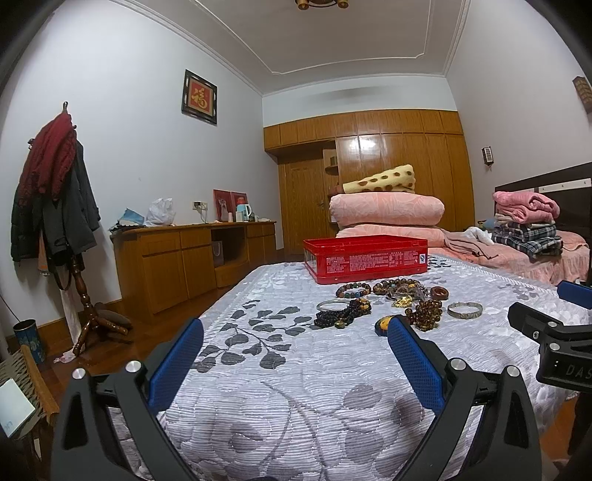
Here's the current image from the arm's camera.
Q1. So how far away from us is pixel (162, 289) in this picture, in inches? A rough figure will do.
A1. Roughly 56 inches.

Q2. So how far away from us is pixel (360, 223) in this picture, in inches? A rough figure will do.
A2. Roughly 48 inches.

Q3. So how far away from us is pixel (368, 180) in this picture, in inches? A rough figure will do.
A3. Roughly 48 inches.

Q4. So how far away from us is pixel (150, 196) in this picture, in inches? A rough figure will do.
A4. Roughly 69 inches.

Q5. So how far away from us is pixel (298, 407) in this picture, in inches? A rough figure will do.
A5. Roughly 5 inches.

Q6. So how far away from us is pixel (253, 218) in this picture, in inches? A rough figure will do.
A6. Roughly 110 inches.

